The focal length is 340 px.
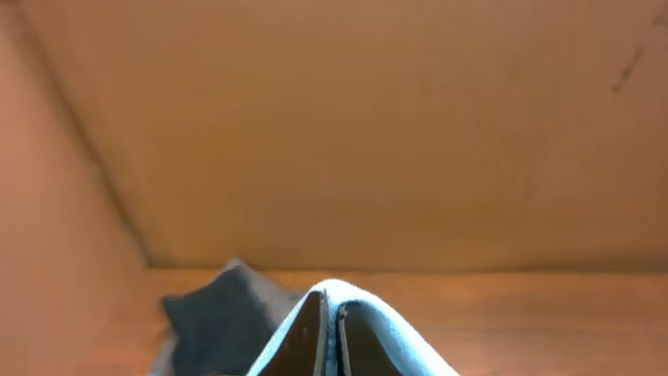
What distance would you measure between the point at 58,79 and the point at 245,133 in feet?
1.102

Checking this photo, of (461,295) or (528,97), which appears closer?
(528,97)

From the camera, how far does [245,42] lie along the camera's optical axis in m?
0.524

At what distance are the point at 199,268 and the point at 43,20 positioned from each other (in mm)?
607

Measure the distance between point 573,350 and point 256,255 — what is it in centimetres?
72.6

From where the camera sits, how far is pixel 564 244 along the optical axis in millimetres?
790

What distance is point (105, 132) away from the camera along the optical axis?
65.3cm

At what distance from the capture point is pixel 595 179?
66.0cm

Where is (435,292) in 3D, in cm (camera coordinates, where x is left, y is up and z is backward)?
(-24.0, -24.9, -80.9)

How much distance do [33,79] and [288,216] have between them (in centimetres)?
51.5

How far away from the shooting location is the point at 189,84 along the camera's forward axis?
576mm

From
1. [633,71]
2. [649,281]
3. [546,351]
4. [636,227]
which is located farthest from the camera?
[649,281]

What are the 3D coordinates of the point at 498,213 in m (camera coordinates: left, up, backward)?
(-0.350, -0.053, -0.727)

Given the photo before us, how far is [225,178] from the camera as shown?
704 mm

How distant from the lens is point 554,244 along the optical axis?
791 mm

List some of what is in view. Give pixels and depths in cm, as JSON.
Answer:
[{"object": "plain brown board wall", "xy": [364, 124], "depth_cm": 59.9}, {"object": "small dark scuff", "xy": [626, 68], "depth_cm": 51.7}]

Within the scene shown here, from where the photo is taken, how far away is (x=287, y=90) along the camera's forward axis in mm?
568
